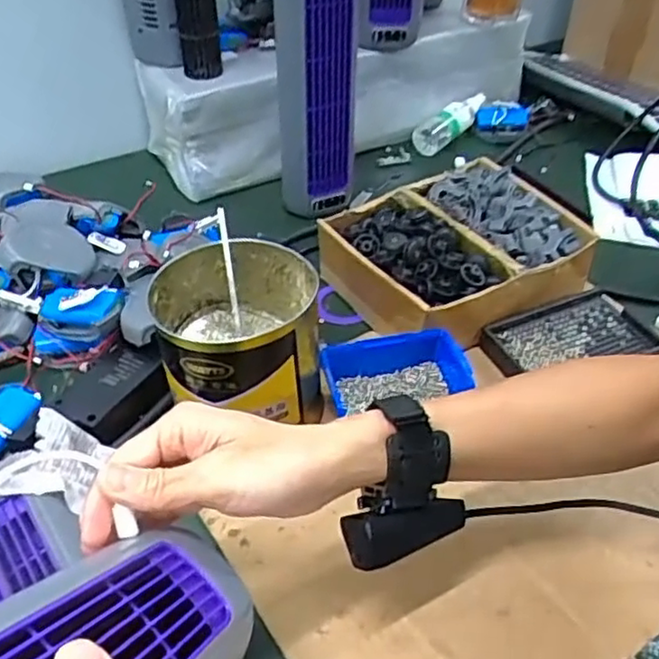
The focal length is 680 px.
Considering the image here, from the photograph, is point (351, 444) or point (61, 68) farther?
point (61, 68)

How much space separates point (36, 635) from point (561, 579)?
0.34m

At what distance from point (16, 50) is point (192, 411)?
779mm

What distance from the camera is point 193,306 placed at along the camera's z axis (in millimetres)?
547

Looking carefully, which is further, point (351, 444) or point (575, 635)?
point (575, 635)

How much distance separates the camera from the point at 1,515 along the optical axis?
0.43 meters

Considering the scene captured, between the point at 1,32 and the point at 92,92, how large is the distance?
0.17 m

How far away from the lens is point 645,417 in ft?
1.30

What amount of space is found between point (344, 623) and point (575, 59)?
104.1 cm

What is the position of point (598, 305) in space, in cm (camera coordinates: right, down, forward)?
(25.4, -2.3, 64.3)

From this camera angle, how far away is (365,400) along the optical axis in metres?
0.55

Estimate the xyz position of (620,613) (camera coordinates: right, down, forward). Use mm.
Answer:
(186, 182, 436)

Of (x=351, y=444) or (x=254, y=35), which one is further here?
(x=254, y=35)

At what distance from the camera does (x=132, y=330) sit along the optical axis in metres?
0.56

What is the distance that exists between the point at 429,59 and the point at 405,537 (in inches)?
29.24

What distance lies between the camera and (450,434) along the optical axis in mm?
371

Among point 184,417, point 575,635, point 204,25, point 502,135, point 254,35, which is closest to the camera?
point 184,417

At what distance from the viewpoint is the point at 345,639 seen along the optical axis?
16.68 inches

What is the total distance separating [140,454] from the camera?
0.34 metres

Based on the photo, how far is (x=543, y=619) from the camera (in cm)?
42.9

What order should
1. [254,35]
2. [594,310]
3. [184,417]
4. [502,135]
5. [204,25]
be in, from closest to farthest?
1. [184,417]
2. [594,310]
3. [204,25]
4. [254,35]
5. [502,135]

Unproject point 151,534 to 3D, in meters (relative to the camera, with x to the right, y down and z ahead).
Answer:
(-0.087, 0.101, 0.334)

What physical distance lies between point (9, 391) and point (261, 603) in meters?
0.27
